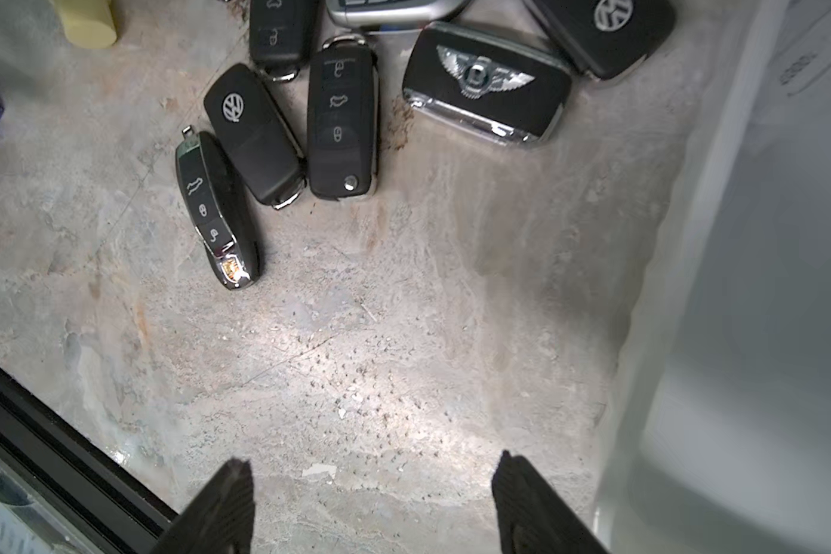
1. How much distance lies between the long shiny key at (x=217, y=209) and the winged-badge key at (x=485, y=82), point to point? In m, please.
0.143 metres
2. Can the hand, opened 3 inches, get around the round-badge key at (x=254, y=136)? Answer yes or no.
Yes
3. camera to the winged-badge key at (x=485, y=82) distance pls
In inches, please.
6.9 inches
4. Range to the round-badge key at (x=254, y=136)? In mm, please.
209 millimetres
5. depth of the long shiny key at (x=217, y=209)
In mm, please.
215 millimetres
